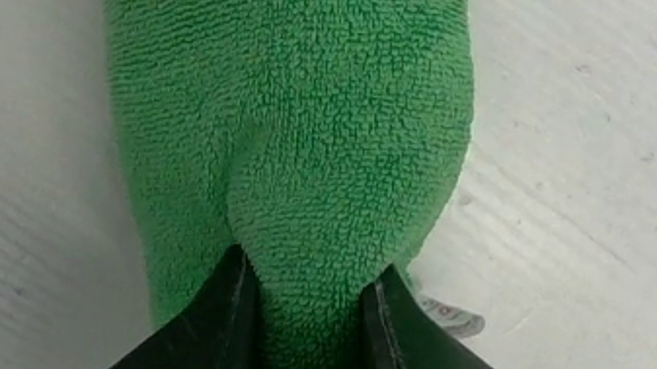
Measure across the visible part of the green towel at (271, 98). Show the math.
Actual span ≈ 6.5 cm
Edge pixels: (114, 107), (471, 88)
Span in the image = √((471 - 114)² + (107 - 88)²) = 358 px
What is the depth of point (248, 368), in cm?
8.9
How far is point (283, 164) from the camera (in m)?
0.12
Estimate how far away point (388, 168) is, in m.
0.13
